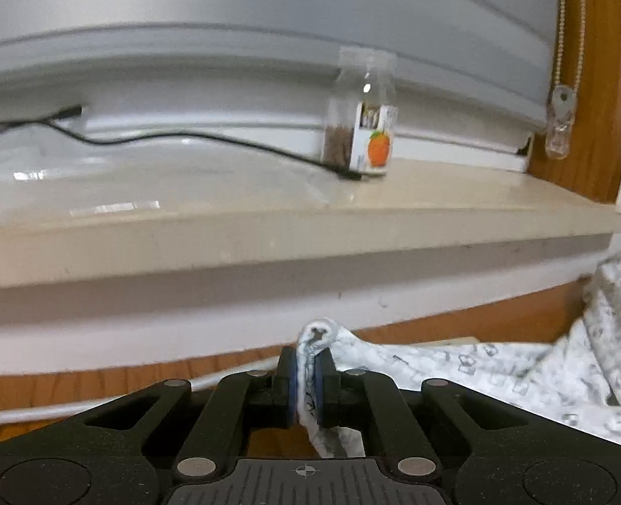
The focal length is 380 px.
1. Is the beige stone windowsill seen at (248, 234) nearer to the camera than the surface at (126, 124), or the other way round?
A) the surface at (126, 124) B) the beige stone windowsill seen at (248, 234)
B) the beige stone windowsill seen at (248, 234)
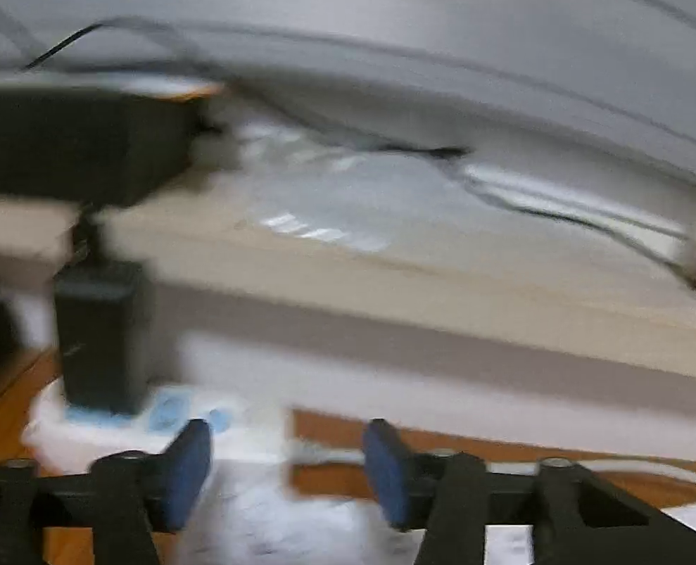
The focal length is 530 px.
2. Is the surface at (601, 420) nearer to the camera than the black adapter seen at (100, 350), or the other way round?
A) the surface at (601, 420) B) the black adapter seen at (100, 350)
B) the black adapter seen at (100, 350)
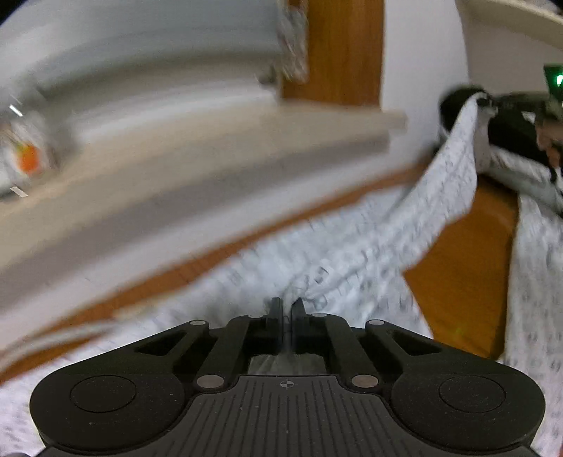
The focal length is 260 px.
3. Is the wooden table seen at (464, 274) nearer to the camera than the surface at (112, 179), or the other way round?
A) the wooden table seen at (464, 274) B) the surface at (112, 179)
B) the surface at (112, 179)
